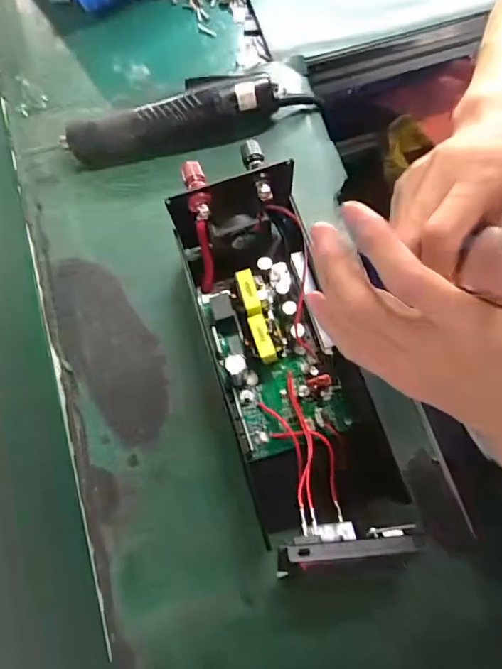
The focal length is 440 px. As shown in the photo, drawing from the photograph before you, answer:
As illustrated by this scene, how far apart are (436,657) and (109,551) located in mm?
243

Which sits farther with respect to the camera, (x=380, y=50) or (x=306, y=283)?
(x=380, y=50)

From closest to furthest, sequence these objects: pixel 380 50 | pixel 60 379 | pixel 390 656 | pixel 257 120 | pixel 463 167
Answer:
pixel 463 167, pixel 390 656, pixel 60 379, pixel 257 120, pixel 380 50

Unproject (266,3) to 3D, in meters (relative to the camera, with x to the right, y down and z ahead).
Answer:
(0.018, -0.381, 0.504)

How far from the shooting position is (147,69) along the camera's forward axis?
0.462 m

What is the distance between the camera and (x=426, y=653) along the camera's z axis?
0.302 m

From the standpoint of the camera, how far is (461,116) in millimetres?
283

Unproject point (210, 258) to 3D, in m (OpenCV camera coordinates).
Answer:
(-0.035, -0.066, 0.381)

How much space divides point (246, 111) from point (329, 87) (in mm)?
152

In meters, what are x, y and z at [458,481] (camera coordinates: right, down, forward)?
(0.170, 0.121, 0.358)

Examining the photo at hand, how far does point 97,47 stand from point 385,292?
454mm

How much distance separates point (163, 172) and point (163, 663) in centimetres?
40.5

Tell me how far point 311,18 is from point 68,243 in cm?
38.8

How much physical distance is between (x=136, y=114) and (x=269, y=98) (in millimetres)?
126

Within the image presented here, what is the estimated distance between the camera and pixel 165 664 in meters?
0.309

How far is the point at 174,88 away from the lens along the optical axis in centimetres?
45.5

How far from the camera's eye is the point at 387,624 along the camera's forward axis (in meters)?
0.313

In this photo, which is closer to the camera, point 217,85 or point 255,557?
point 255,557

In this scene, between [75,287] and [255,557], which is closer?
[255,557]

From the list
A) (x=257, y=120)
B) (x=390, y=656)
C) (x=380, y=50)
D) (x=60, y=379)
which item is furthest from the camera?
(x=380, y=50)

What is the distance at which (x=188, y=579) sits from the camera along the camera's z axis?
32.8 centimetres

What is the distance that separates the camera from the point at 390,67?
49.8 cm

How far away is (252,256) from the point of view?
38.9 cm
